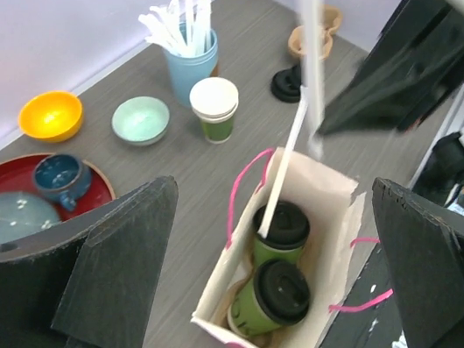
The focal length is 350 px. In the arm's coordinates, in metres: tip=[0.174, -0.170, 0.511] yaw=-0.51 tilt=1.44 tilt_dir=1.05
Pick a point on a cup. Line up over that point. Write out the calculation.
Cup: at (273, 301)
Going straight down, the gripper lands at: (252, 299)
Offset right in the picture ≈ 0.027 m
Offset up in the picture ≈ -0.005 m
Picture right, in the arm's axes = (cos(yaw), sin(yaw)) = (cos(-0.51), sin(-0.51)) = (0.873, -0.488)
Picture up, in the arm's axes = (-sin(yaw), cos(yaw)) = (0.488, 0.873)
Move = offset right · picture right + offset up · picture up = 0.027 · (0.873, -0.488) + (-0.005) · (0.488, 0.873) = (0.021, -0.018) m
New position = tip + move = (0.174, -0.170) + (0.021, -0.018) = (0.195, -0.188) m
Length of the move = √(0.021² + (-0.018)²) = 0.028 m
Already lined up (within 0.02 m)? 0.028 ≥ 0.02, so no
